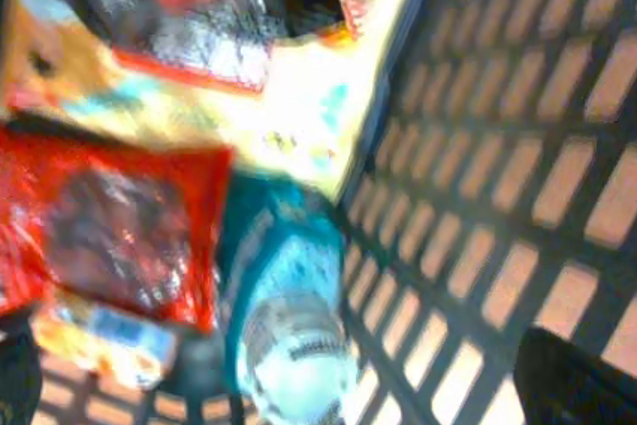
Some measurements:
To line up sideways with the yellow packet at <302, 112>, should the gripper move to the left or to the right?
Answer: Right.
With the yellow packet at <302, 112> as the fixed target, is the red packet at <71, 238> moved down or up in the image?
Answer: Up.
As the image shows it, is the red packet at <71, 238> left or right of the yellow packet at <302, 112>?
Answer: Left.
